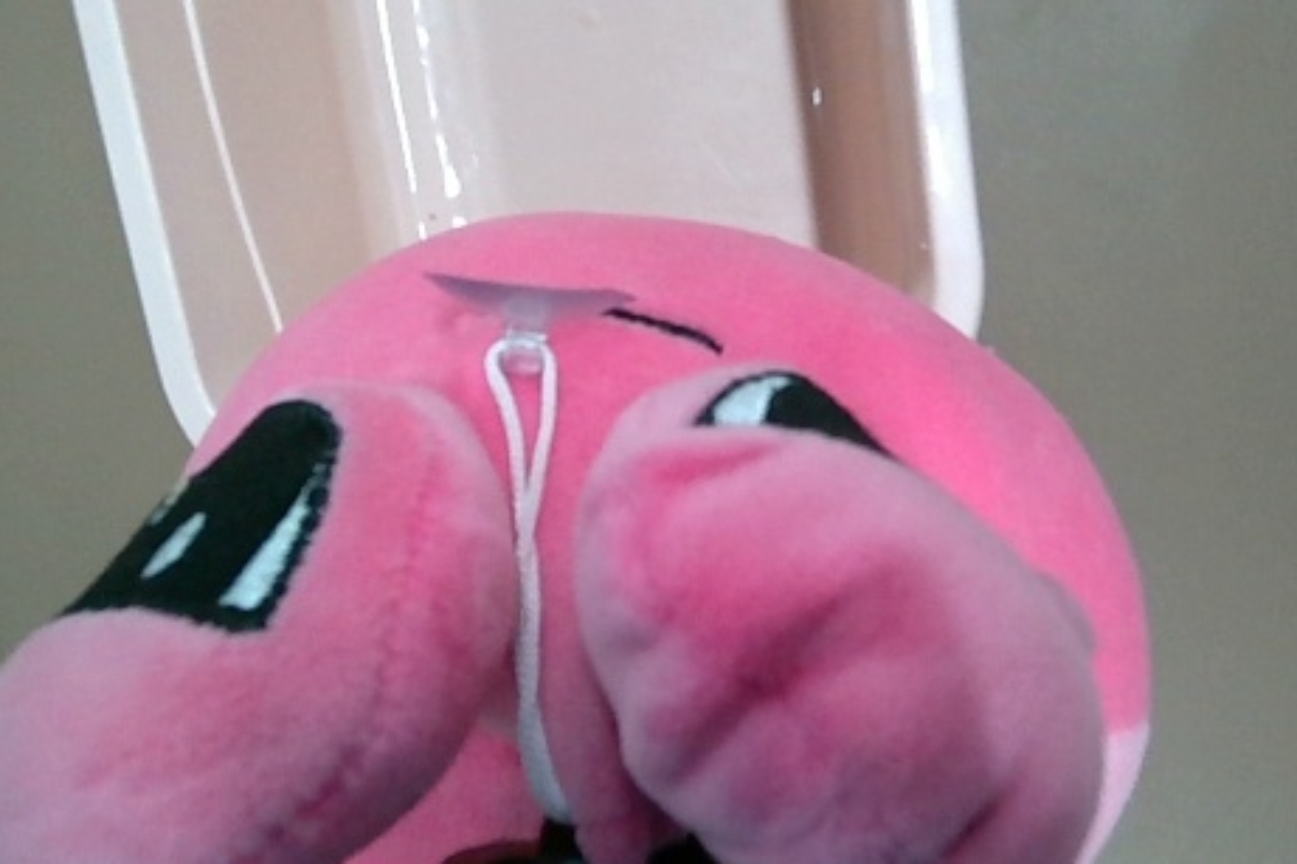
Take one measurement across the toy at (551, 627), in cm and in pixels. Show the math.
Real span ≈ 12.2 cm
Edges: (135, 537), (1138, 756)
Apparent span = sqrt((1138 - 135)^2 + (756 - 537)^2) = 1027 px
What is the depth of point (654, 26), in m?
0.421
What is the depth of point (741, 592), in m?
0.109
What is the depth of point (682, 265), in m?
0.165
